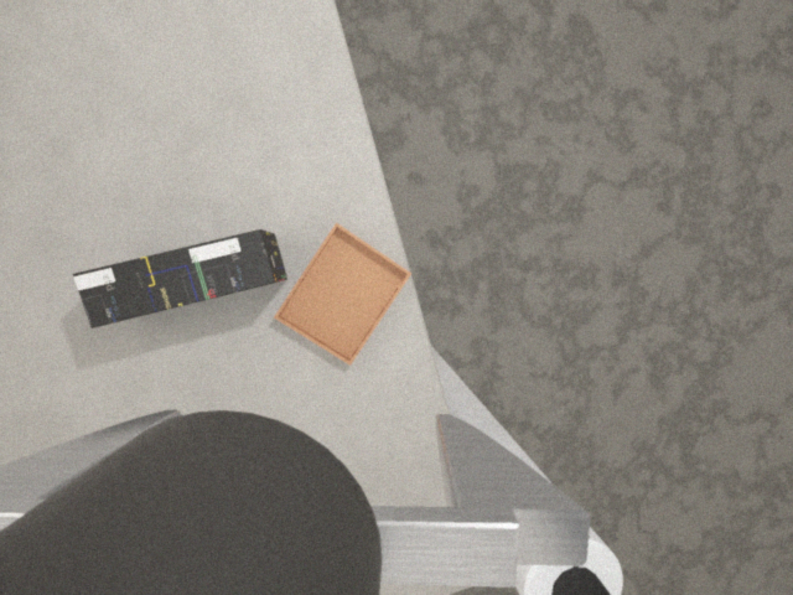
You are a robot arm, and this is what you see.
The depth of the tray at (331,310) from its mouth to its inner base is 0.8 cm.
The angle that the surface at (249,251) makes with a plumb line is 90 degrees.
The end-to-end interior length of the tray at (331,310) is 8.2 cm.
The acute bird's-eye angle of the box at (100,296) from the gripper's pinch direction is 14 degrees.
